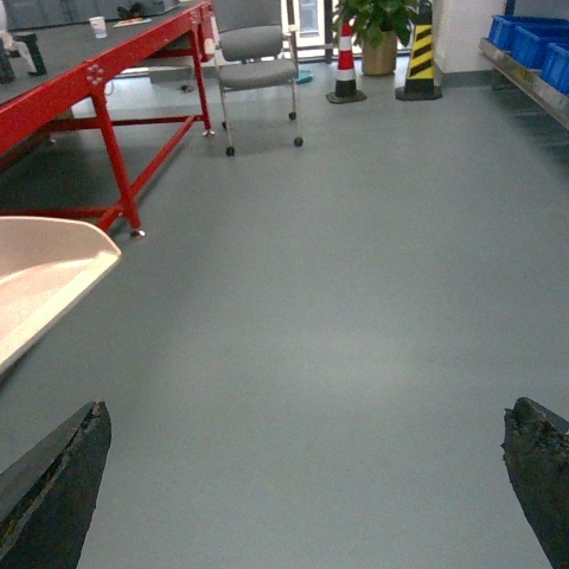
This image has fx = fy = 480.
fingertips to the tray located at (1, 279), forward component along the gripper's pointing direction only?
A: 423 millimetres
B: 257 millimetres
B
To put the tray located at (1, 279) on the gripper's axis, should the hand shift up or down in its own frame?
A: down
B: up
A
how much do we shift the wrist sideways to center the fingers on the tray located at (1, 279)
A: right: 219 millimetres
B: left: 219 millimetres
B
